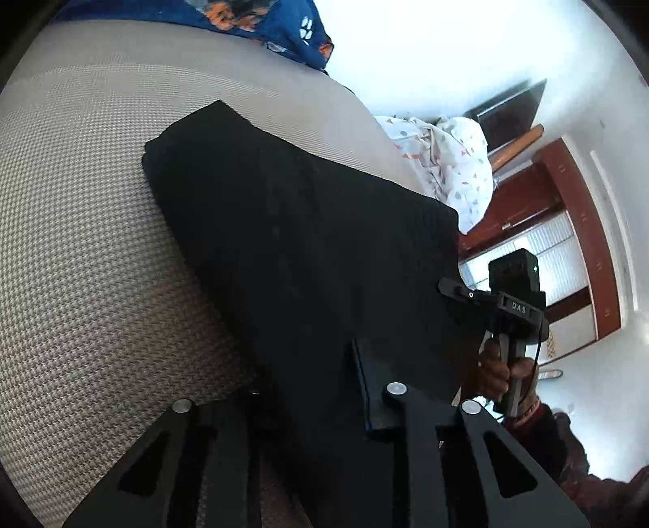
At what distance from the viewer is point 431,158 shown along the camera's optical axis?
86.4cm

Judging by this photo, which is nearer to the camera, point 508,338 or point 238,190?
point 238,190

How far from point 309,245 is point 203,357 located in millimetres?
84

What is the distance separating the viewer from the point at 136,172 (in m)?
0.097

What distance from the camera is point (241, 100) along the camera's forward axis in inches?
7.44

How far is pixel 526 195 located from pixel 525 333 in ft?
14.600

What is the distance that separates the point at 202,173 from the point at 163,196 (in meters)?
0.024

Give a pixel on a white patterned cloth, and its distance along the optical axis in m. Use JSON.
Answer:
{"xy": [450, 162], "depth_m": 0.823}

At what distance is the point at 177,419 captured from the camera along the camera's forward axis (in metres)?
0.060

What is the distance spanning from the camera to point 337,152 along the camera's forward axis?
0.289 meters

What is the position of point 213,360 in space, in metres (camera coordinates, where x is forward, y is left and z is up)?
(0.099, 0.050, -0.038)

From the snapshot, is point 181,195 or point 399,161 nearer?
point 181,195

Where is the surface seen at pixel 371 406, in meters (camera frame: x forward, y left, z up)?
(0.077, -0.016, -0.045)

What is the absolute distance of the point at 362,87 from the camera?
64.8cm

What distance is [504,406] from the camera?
0.212 metres

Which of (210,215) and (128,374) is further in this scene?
(210,215)

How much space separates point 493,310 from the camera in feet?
0.689

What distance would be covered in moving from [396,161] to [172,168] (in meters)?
0.518
